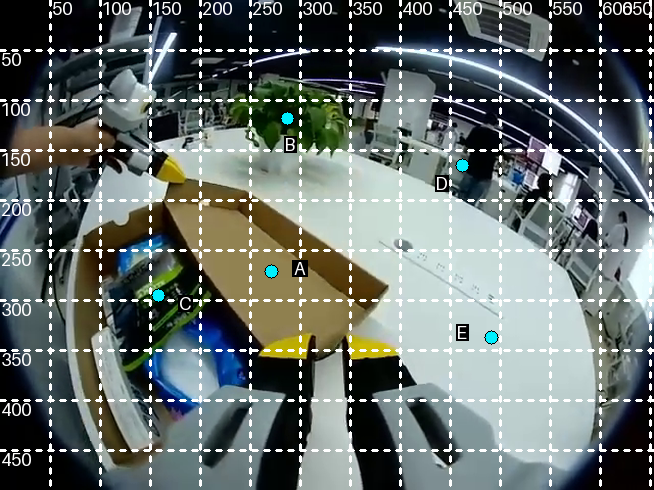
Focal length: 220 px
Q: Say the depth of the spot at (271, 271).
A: 9.2 inches
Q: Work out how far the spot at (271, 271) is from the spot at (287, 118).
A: 17.9 inches
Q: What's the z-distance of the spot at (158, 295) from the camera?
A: 6.6 inches
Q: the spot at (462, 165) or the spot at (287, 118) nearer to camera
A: the spot at (287, 118)
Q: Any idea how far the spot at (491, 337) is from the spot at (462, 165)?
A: 116.4 inches
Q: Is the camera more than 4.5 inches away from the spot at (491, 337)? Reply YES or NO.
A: YES
